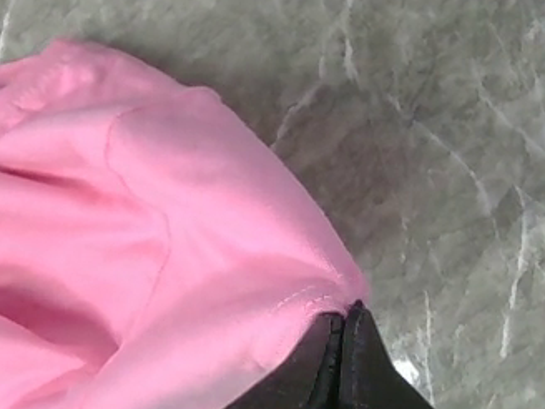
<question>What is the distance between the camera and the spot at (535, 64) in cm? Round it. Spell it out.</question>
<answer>thirty-three centimetres</answer>
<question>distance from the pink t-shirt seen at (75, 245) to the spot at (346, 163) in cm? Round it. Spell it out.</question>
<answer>sixteen centimetres</answer>
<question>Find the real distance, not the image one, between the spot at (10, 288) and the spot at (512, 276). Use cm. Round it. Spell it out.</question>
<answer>twenty-nine centimetres</answer>
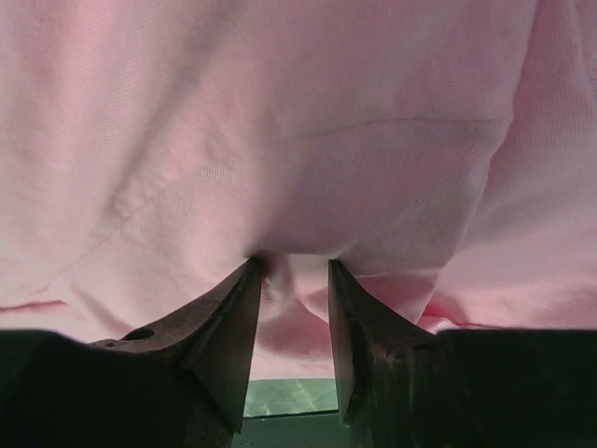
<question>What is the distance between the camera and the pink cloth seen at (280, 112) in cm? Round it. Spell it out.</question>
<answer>ten centimetres</answer>
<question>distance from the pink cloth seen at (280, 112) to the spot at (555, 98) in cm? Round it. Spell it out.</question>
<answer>seven centimetres</answer>
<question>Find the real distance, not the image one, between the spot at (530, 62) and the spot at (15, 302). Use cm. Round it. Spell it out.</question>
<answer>twenty-four centimetres</answer>
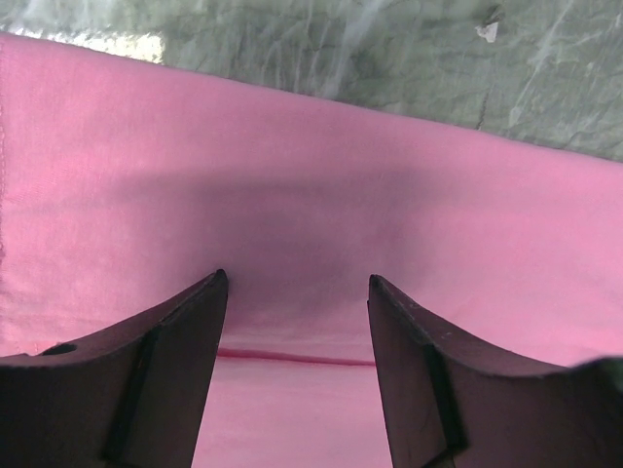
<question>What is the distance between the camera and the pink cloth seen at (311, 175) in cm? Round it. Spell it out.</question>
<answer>fourteen centimetres</answer>
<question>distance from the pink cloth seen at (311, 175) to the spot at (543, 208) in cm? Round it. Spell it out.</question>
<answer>eleven centimetres</answer>
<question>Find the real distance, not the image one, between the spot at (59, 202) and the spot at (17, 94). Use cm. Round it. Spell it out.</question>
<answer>three centimetres</answer>
